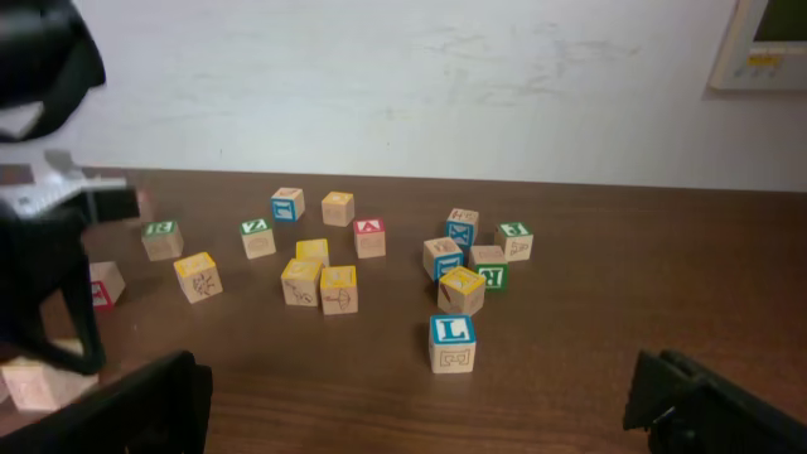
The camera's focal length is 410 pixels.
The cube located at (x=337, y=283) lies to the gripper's left.
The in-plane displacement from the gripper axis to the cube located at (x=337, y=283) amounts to 5.6 centimeters left and 12.1 centimeters down.
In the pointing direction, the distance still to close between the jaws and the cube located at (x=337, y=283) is 23.0 centimeters.
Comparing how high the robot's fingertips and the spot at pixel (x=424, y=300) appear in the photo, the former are lower.
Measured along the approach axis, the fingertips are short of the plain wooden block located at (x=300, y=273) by 24.3 centimeters.
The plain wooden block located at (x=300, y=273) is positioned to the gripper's left.
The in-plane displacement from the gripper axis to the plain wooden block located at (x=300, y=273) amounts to 9.0 centimeters left and 11.9 centimeters down.
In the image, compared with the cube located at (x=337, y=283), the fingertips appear lower.
